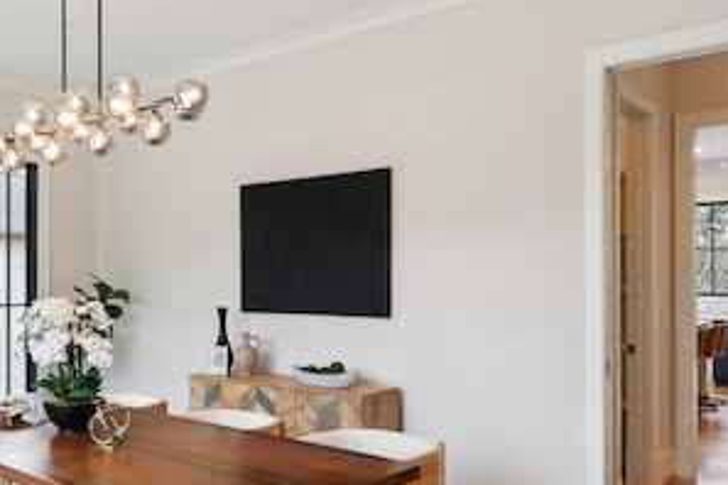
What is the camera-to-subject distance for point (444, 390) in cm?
410

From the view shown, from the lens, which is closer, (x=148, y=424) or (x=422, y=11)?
(x=148, y=424)

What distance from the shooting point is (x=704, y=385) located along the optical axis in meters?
8.41

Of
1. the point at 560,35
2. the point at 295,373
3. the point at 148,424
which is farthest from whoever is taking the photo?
the point at 295,373

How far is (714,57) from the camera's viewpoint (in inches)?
211

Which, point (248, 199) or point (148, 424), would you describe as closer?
point (148, 424)

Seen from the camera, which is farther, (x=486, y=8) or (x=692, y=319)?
(x=692, y=319)

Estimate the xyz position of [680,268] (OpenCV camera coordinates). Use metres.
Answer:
(1.99, 0.19, 5.24)

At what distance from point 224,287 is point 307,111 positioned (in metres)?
1.35

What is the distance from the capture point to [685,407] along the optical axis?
525cm

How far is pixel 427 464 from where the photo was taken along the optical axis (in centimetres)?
260

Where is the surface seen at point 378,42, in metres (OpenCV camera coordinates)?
(0.05, -1.14, 4.40)

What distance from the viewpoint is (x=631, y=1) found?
12.0 ft

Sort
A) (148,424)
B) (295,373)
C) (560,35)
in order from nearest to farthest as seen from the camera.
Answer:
(148,424), (560,35), (295,373)

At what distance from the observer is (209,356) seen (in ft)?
16.7

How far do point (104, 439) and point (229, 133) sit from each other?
2916 millimetres

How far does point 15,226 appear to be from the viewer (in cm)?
526

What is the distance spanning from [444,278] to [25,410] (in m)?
2.26

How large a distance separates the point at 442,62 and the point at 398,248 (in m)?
1.03

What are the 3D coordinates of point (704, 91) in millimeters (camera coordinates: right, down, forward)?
(2164, -969, 5401)

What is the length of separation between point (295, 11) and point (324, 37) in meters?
0.37

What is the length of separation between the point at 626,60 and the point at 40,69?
3.72 meters

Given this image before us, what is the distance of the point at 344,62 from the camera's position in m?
4.54
